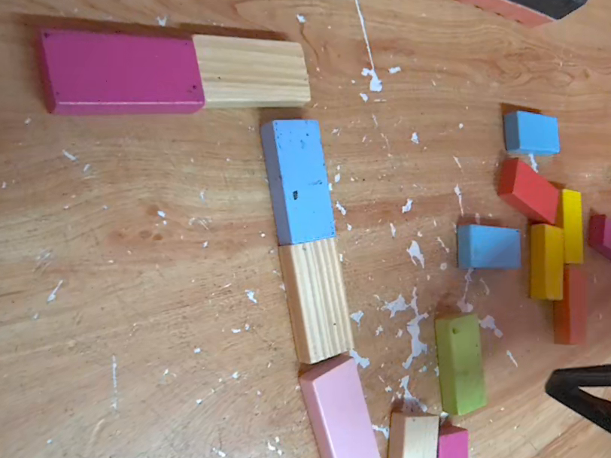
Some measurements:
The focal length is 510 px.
Distance of the spot at [98, 198] from camera < 17 inches?
Yes.

Distance of the spot at [28, 267] from camera < 20 inches?
Yes.

Distance of the spot at [441, 20] from camera < 6 inches?
No.

Distance of the spot at [393, 368] from camera < 6 inches?
No.

Distance of the spot at [550, 98] from camera < 10 inches?
No.

Distance of the spot at [107, 108] from camera < 4 inches?
No.

